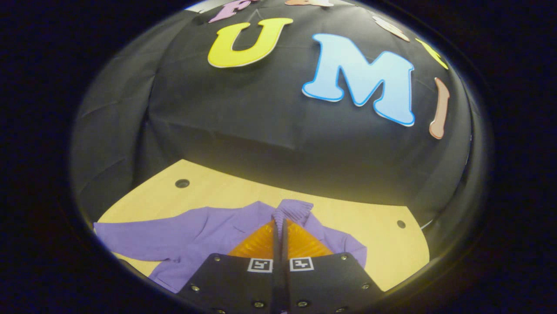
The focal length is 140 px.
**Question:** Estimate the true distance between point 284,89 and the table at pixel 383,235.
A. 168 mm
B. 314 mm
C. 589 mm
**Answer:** C

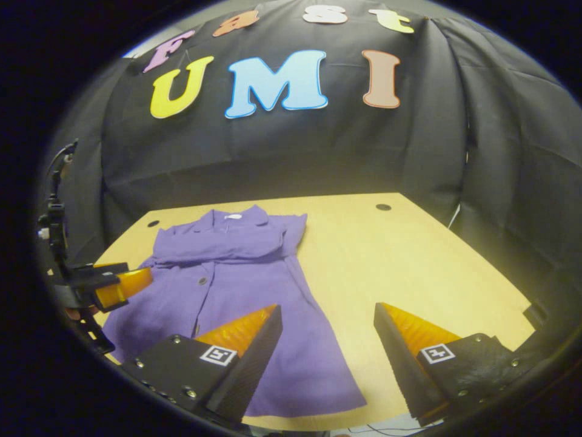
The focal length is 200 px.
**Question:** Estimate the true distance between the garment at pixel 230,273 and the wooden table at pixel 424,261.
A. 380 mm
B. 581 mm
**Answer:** A

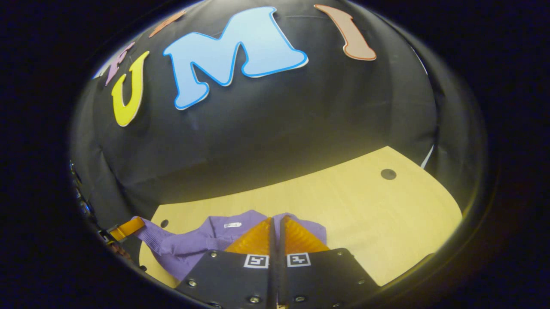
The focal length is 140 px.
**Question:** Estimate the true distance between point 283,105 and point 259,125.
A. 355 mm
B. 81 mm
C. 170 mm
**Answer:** B

